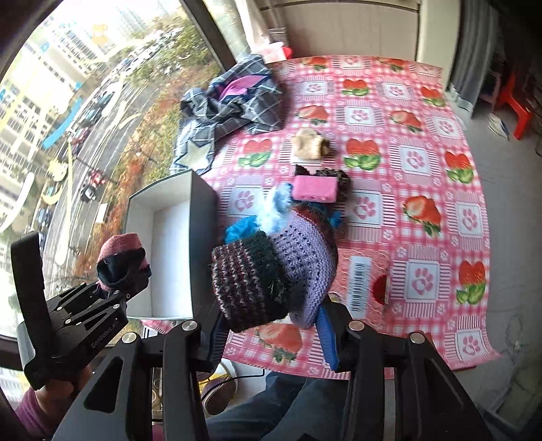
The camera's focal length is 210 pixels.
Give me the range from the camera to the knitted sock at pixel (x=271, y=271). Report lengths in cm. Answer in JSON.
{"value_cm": 9.2}

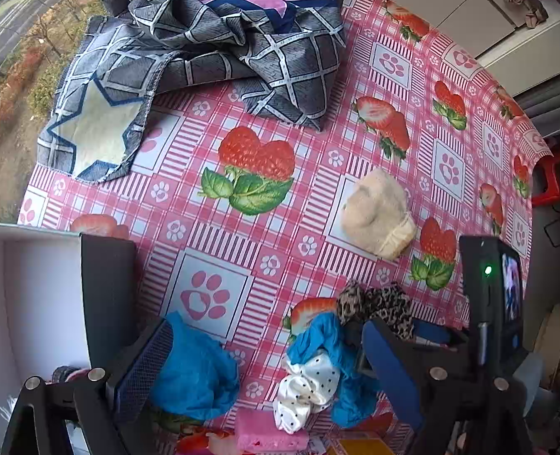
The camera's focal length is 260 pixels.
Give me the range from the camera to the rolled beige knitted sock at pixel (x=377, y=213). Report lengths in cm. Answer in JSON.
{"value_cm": 22.1}

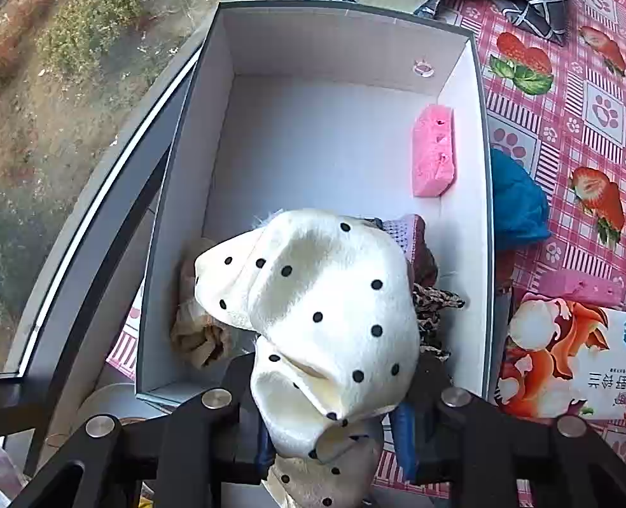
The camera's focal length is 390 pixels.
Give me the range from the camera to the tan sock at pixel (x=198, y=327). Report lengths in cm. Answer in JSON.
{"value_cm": 23.4}

